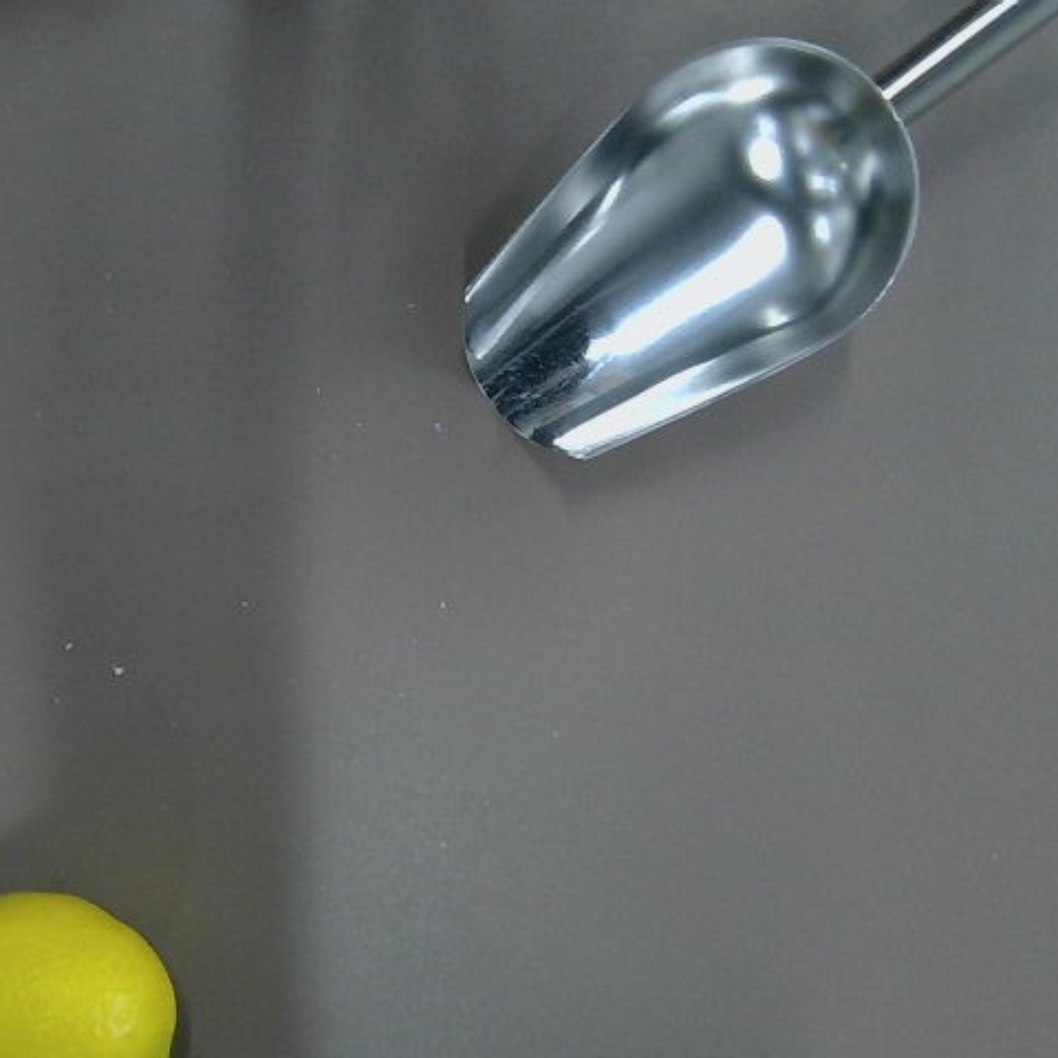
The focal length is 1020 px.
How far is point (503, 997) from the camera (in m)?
0.372
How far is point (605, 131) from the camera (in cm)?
32.5
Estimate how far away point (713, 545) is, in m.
0.361
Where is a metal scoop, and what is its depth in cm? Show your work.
Location: (697, 245)
Endpoints: (660, 85), (877, 301)
Span in pixels = sqrt((877 - 660)^2 + (301 - 85)^2) = 306 px
Real span ≈ 9.6 cm
Depth = focal length * real span / span in pixels = 1020 * 9.6 / 306 = 32.0 cm
